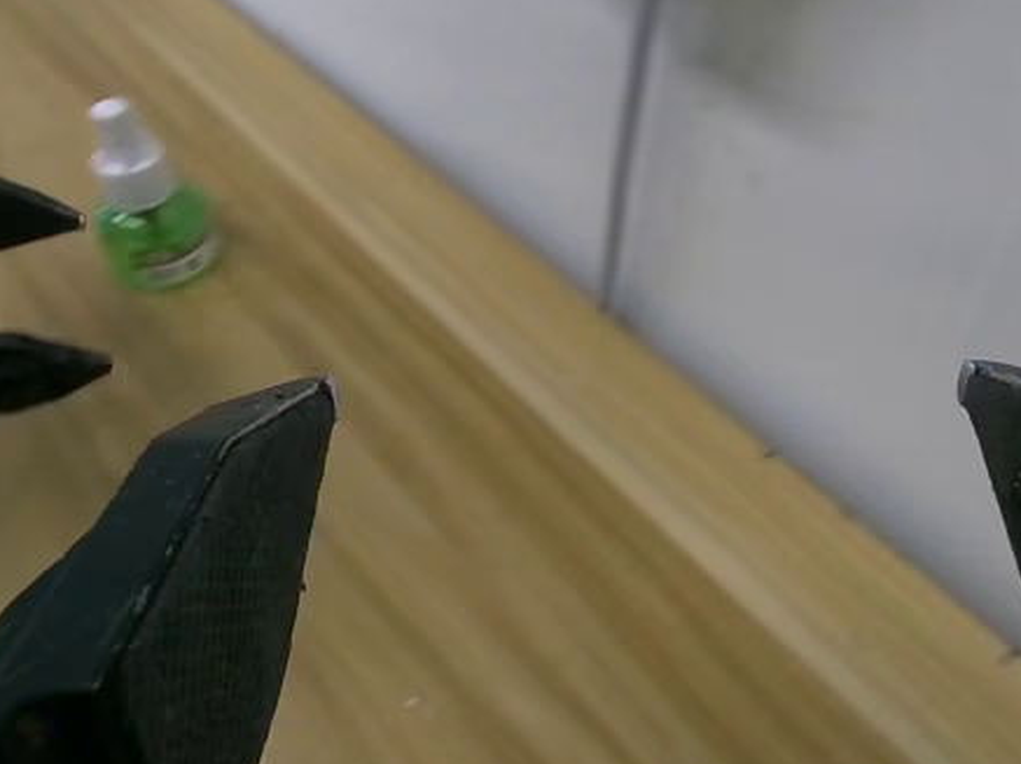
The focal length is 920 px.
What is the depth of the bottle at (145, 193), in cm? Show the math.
Real size: about 7.5 cm
Edge pixels: (114, 99), (176, 286)
Size in the image = sqrt((176 - 114)^2 + (286 - 99)^2) = 197 px
Depth = focal length * real size / size in the image = 920 * 7.5 / 197 = 35.0 cm
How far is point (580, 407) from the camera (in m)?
0.334
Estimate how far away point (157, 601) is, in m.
0.062
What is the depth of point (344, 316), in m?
0.358
